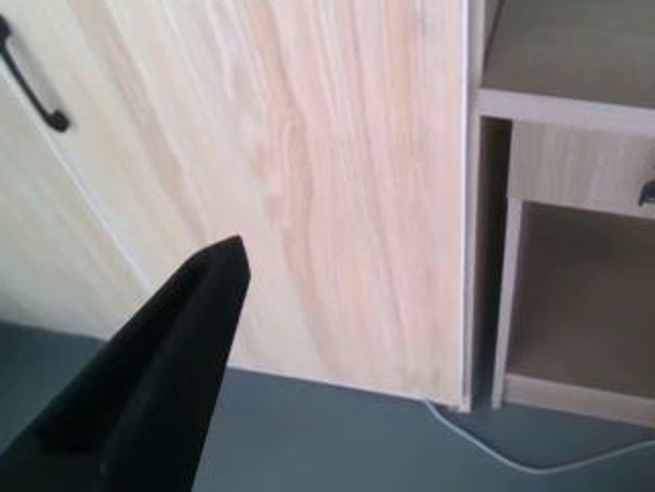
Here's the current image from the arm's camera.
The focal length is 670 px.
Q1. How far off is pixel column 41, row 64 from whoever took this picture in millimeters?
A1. I'd say 681 mm.

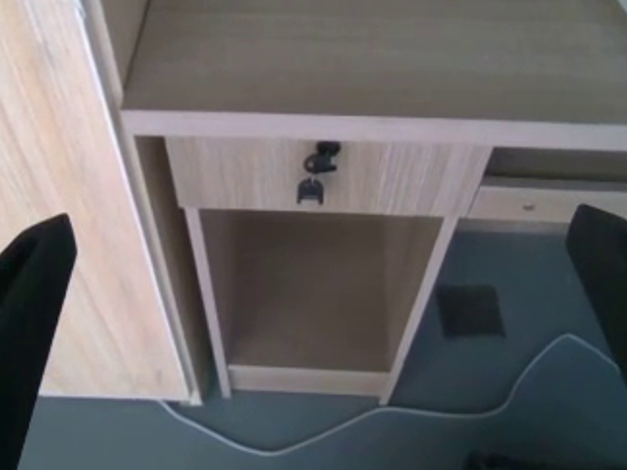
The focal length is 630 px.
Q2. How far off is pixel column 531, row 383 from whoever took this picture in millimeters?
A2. I'd say 1161 mm.

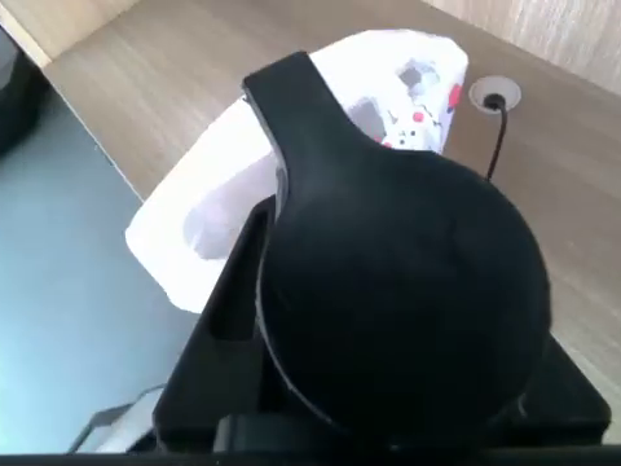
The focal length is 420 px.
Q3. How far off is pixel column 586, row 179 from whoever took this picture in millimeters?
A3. I'd say 430 mm.

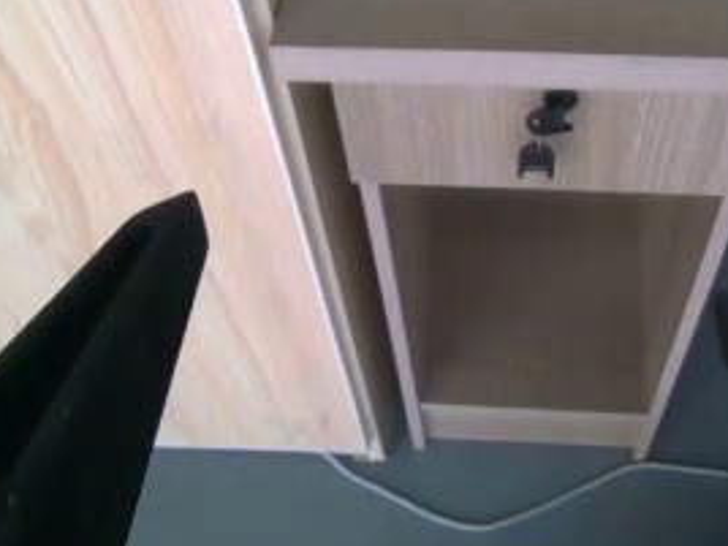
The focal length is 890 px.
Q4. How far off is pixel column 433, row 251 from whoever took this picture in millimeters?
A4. I'd say 1096 mm.

